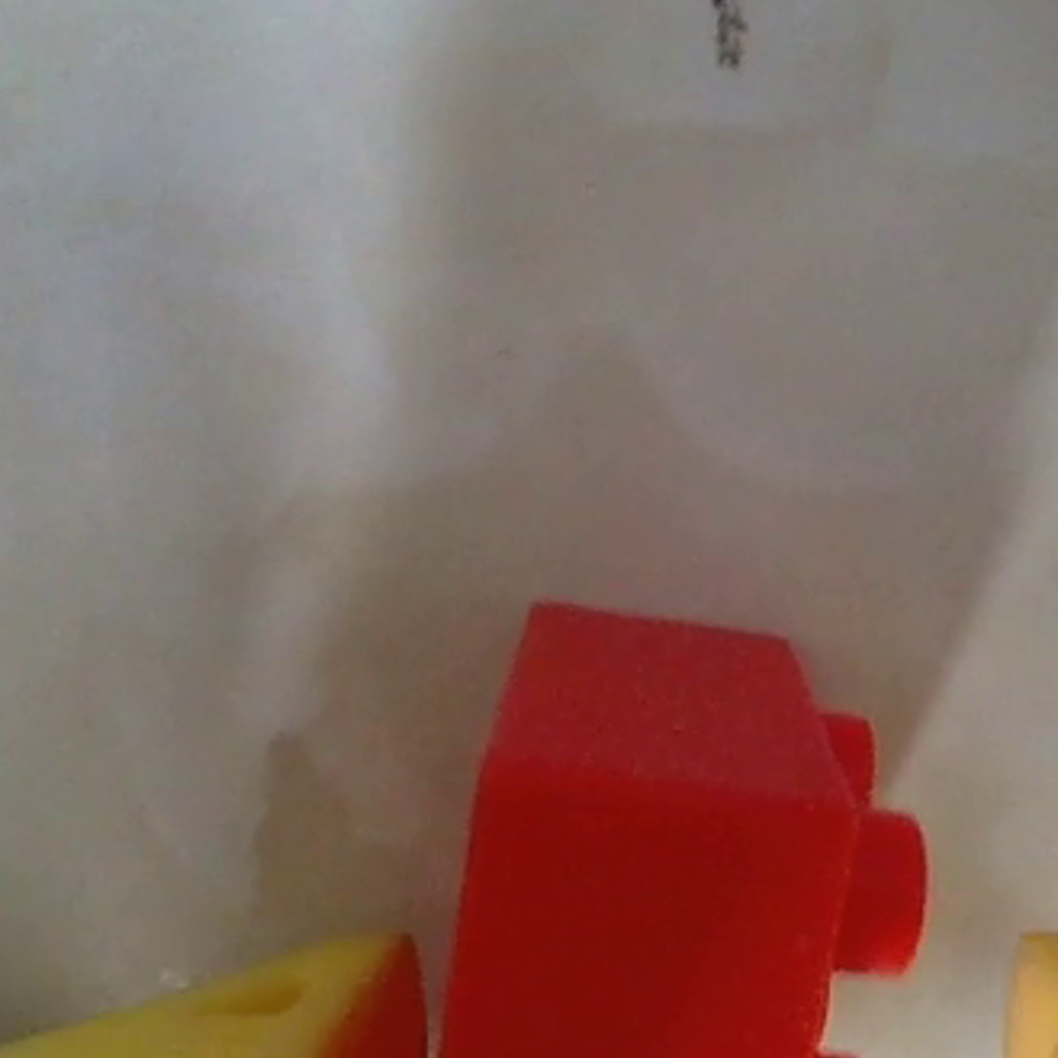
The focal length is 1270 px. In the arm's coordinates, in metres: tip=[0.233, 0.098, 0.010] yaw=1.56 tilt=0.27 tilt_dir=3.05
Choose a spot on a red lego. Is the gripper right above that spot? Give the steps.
Red lego: pixel (686, 860)
Going straight down, the gripper lands at: (720, 996)
Error right in the image ≈ -0.002 m
Error up in the image ≈ 0.022 m
Image right, in the arm's axes = (cos(yaw), sin(yaw)) = (cos(1.56), sin(1.56)) = (0.011, 1.000)
Image up, in the arm's axes = (-sin(yaw), cos(yaw)) = (-1.000, 0.011)
Move = error right × image right + error up × image up = -0.002 × (0.011, 1.000) + 0.022 × (-1.000, 0.011) = (-0.022, -0.002) m
Goal = tip + move = (0.233, 0.098) + (-0.022, -0.002) = (0.211, 0.096) m
Length of the move = √((-0.022)² + (-0.002)²) = 0.022 m
Lined up (within 0.02 m)? 0.022 ≥ 0.02, so no
